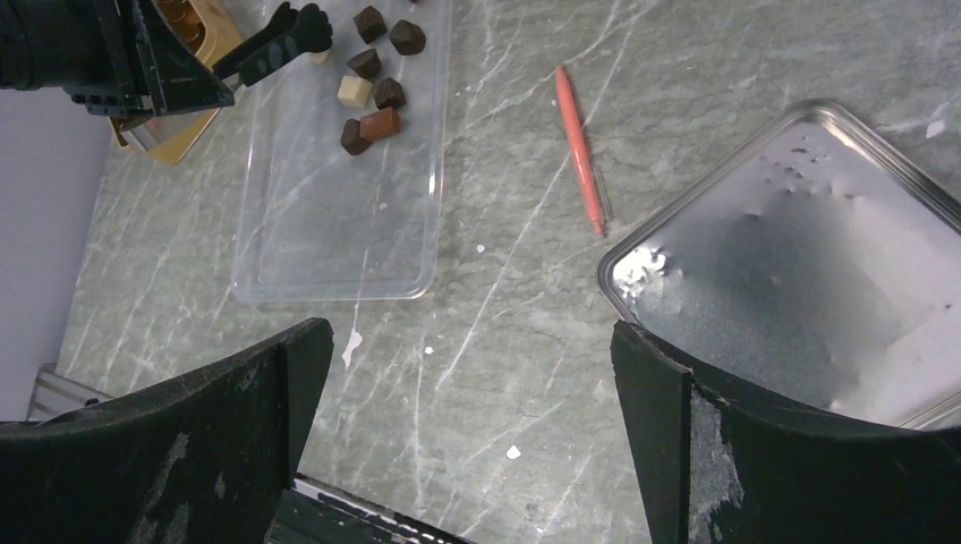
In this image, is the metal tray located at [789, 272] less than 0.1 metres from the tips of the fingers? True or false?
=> False.
